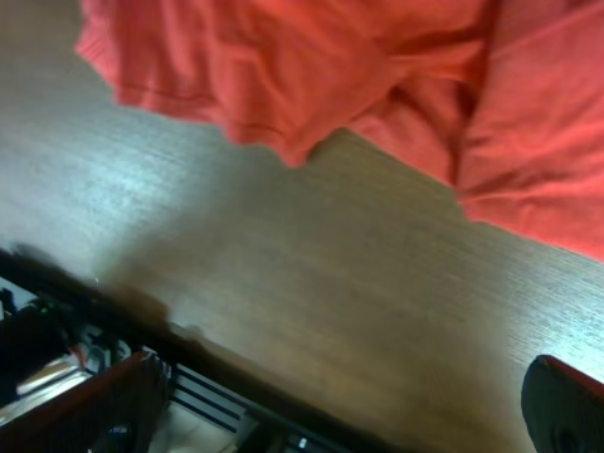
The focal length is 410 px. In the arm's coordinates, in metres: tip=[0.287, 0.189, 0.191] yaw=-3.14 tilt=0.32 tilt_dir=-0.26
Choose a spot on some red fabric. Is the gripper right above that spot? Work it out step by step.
Red fabric: at (563, 105)
Spot straight below the gripper: (435, 180)
Error right in the picture ≈ 0.063 m
Error up in the picture ≈ 0.054 m
Picture right, in the arm's axes = (cos(yaw), sin(yaw)) = (cos(-3.14), sin(-3.14)) = (-1.000, -0.002)
Picture up, in the arm's axes = (-sin(yaw), cos(yaw)) = (0.002, -1.000)
Move = error right · picture right + error up · picture up = 0.063 · (-1.000, -0.002) + 0.054 · (0.002, -1.000) = (-0.063, -0.054) m
Target = tip + move = (0.287, 0.189) + (-0.063, -0.054) = (0.224, 0.135) m
Length of the move = √((-0.063)² + (-0.054)²) = 0.083 m
Lined up (within 0.02 m)? 0.083 ≥ 0.02, so no
